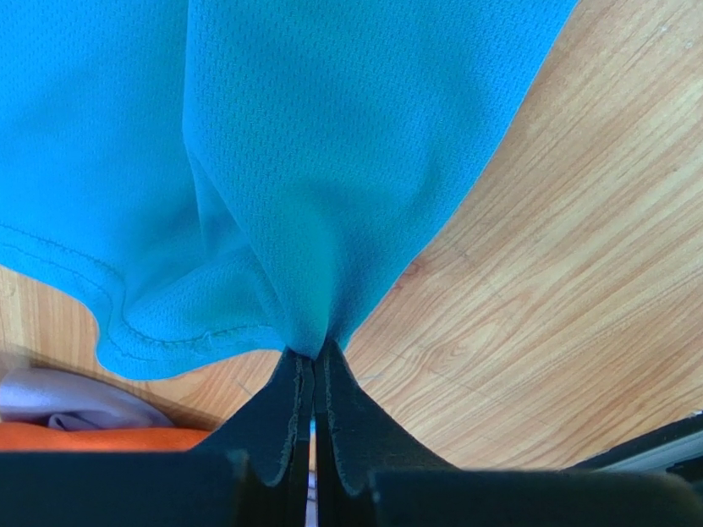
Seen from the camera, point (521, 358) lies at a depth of 18.4 centimeters.
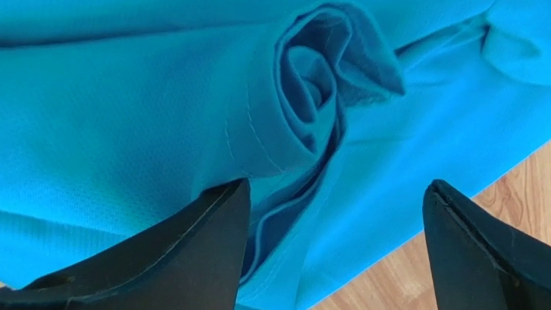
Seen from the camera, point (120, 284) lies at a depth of 7.6 centimeters.
